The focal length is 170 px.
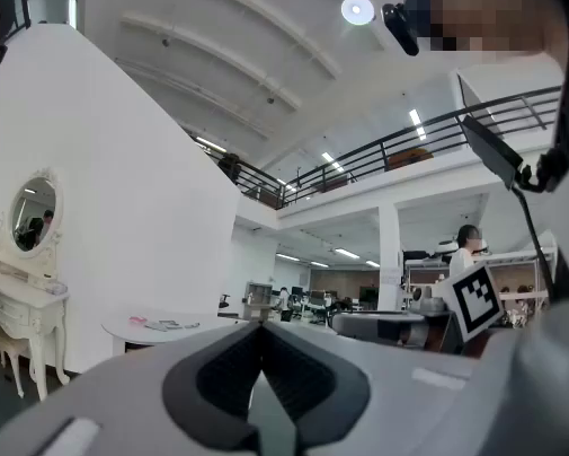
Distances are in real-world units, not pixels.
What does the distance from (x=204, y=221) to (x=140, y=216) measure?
550 millimetres

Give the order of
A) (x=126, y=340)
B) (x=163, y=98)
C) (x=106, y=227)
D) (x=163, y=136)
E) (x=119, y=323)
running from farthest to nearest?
(x=163, y=98) → (x=163, y=136) → (x=106, y=227) → (x=119, y=323) → (x=126, y=340)

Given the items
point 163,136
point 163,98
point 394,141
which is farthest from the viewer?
point 163,98

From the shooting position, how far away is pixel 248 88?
4.109 metres

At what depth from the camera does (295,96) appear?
4470 mm

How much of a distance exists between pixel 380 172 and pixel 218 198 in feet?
10.618

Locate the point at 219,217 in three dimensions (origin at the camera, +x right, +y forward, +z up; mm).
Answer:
(-618, 1544, 109)

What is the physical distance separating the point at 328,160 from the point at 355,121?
1.537 meters

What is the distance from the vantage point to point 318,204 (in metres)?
3.217

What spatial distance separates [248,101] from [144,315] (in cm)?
573.6

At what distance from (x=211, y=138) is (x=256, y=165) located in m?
1.927

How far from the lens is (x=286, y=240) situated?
519.2 cm

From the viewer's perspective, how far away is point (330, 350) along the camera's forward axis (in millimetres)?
66

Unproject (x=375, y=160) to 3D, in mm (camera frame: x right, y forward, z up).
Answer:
(1727, 3007, 1268)

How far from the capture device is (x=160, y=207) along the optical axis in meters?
1.188

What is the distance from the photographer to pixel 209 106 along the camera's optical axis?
177.56 inches

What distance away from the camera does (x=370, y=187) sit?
251.7 centimetres

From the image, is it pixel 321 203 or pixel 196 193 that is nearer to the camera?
pixel 196 193

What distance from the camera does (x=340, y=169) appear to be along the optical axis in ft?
12.170

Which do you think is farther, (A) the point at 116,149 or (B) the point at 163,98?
(B) the point at 163,98

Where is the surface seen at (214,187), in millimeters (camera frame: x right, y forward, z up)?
(-672, 1563, 402)

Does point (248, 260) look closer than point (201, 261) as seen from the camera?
No

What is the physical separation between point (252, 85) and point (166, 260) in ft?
16.928
